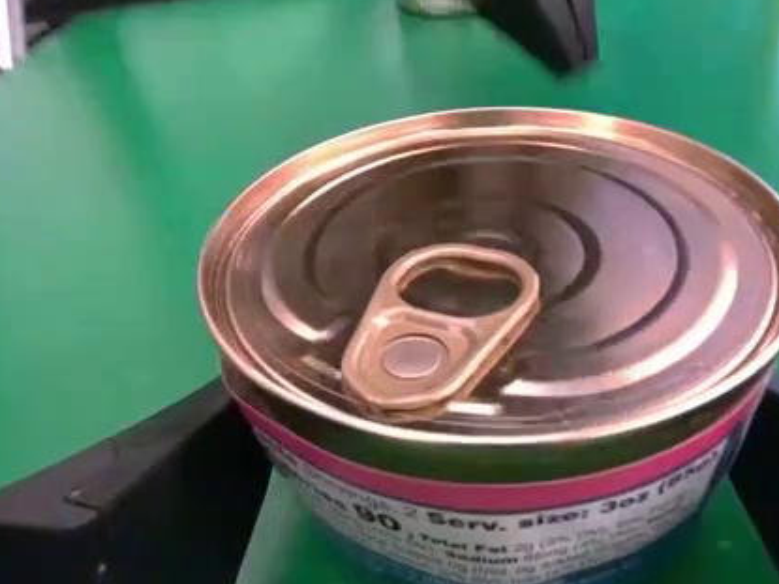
The distance from the fingertips to the gold-lidded tin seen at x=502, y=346 is 3.6 centimeters.
